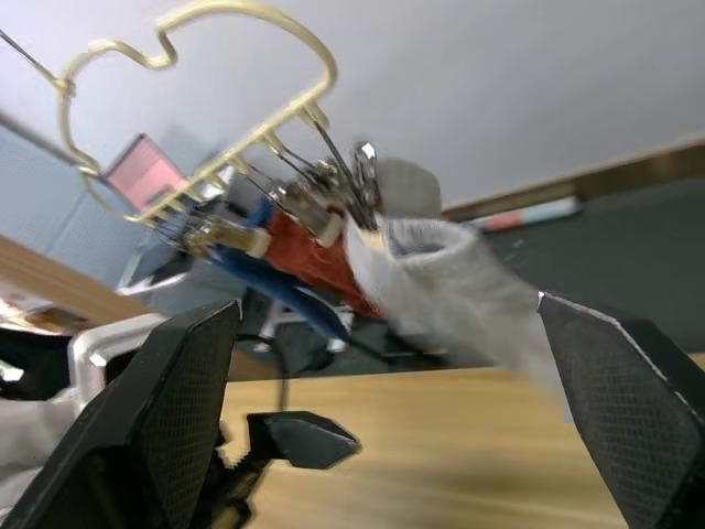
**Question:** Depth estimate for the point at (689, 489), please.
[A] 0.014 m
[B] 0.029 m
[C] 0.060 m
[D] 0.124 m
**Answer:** [C]

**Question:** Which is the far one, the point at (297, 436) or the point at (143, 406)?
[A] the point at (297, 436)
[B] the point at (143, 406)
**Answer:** [A]

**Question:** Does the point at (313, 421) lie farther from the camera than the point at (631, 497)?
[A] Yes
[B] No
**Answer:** [A]

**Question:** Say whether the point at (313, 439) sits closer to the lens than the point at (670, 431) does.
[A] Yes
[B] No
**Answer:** [B]

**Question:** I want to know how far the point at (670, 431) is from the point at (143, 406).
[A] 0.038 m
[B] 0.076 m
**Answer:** [B]

